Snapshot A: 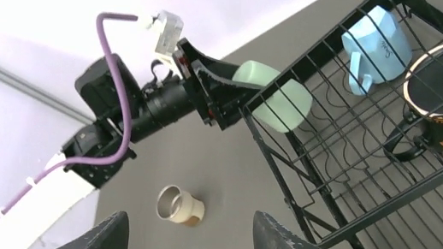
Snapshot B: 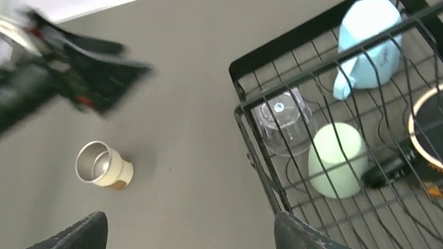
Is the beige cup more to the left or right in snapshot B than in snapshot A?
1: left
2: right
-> 1
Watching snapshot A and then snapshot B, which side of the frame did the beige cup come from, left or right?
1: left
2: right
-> 2
